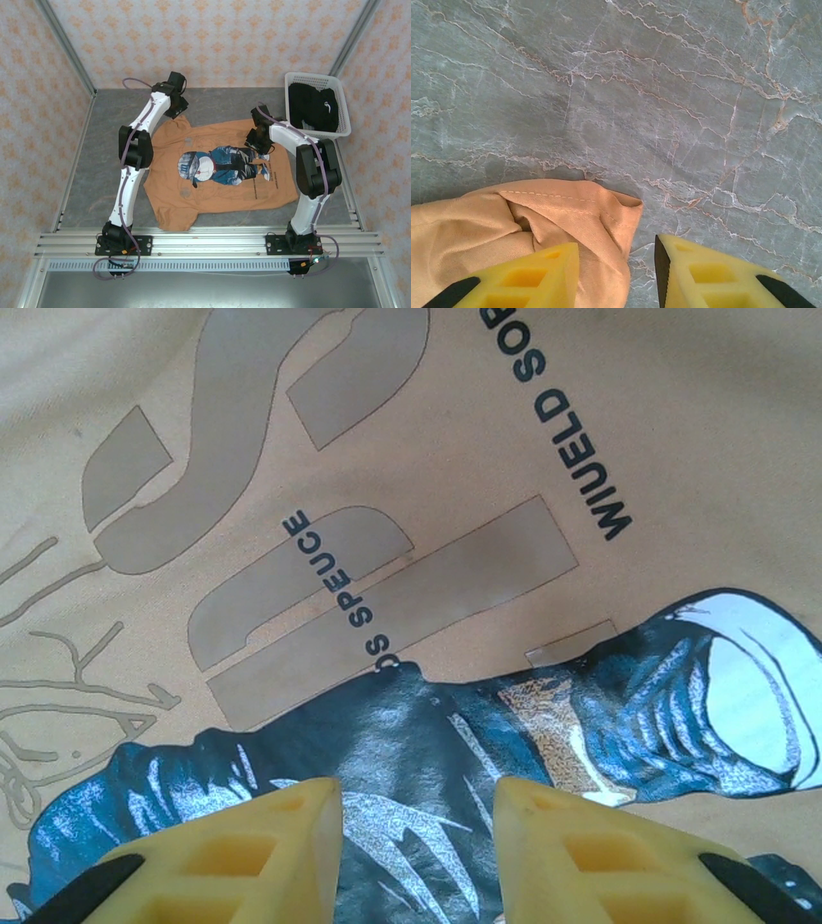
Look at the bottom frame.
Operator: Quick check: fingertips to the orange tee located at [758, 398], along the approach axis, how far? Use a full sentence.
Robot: For the fingertips to be even with the orange tee located at [758, 398], the arm must advance 2.9 centimeters.
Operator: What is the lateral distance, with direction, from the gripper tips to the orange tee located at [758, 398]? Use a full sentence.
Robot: I need to move sideways to line up with the orange tee located at [758, 398], and the move is 6.1 centimeters to the right.
